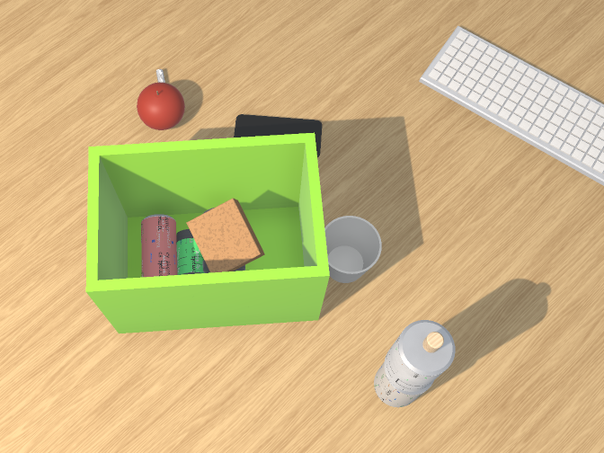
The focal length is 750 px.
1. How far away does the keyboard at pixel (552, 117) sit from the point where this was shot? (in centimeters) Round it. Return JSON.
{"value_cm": 127}
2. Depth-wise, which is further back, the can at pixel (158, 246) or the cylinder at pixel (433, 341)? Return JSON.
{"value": "can"}
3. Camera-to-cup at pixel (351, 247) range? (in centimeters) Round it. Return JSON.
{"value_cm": 118}
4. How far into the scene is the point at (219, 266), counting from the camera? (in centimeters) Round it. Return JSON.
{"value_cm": 104}
